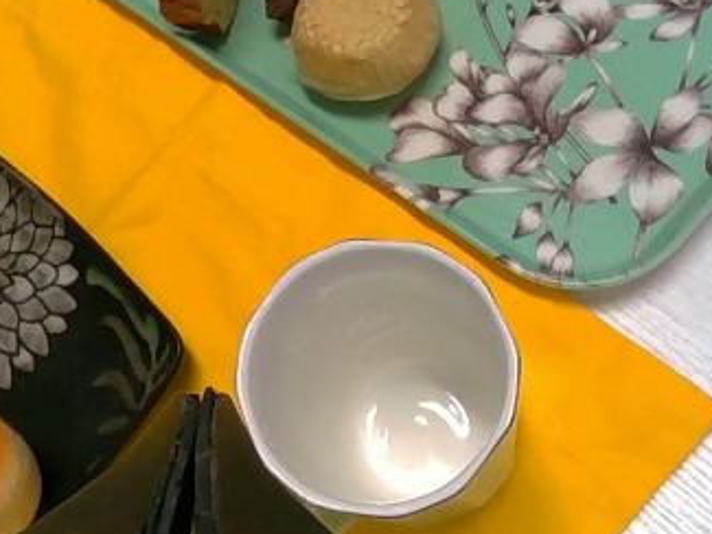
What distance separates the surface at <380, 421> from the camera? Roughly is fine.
0.35 m
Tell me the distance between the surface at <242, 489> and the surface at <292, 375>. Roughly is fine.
0.18 m
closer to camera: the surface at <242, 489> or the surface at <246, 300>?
the surface at <242, 489>
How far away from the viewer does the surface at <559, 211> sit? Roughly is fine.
0.37 m
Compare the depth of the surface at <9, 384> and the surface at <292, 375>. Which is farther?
the surface at <9, 384>
